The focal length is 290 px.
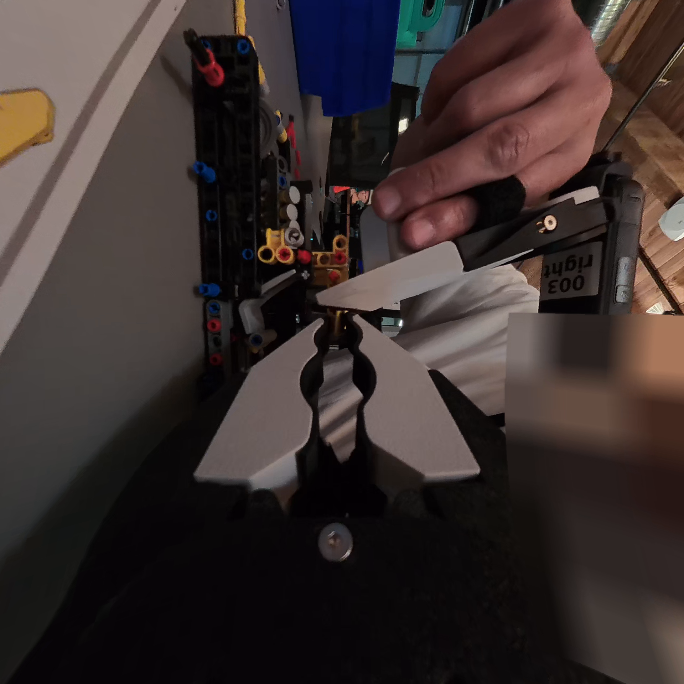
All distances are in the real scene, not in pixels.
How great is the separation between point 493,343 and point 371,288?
0.32m

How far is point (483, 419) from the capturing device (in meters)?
0.08

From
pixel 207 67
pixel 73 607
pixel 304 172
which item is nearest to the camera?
pixel 73 607

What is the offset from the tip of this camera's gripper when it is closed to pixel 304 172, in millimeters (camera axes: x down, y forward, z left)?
(-207, 223, 49)

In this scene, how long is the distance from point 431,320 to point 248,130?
0.34 meters

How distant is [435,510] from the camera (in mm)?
60

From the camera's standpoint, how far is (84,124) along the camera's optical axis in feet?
0.23

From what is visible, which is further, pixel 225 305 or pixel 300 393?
pixel 225 305

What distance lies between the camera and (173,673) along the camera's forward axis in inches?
1.46

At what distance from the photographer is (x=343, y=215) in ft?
11.55

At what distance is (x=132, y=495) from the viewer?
6.0 centimetres

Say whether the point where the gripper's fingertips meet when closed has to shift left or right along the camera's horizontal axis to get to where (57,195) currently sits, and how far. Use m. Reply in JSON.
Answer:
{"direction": "left", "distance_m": 0.062}

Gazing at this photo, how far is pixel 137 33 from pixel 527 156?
143 millimetres

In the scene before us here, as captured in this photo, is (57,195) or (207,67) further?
(207,67)

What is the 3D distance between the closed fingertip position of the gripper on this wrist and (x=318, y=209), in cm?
43.2

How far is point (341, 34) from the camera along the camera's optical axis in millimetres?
280

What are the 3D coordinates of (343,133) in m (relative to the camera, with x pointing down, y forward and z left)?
(-0.805, 1.106, -0.005)

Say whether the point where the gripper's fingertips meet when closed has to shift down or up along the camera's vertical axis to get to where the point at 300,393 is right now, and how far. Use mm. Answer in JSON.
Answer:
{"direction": "down", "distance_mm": 30}

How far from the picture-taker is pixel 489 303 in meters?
0.39

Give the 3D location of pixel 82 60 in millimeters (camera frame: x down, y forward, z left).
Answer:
(-67, 68, 62)

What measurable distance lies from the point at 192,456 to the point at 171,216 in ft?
0.29

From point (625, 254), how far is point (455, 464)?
0.18 m

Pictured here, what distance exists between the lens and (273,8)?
8.80 inches

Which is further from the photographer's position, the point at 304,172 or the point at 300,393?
the point at 304,172

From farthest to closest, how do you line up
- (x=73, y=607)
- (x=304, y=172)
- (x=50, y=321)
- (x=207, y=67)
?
(x=304, y=172) > (x=207, y=67) > (x=50, y=321) > (x=73, y=607)

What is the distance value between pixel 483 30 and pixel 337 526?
0.19 metres

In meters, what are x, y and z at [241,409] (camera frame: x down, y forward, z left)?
(0.019, 0.080, 0.028)
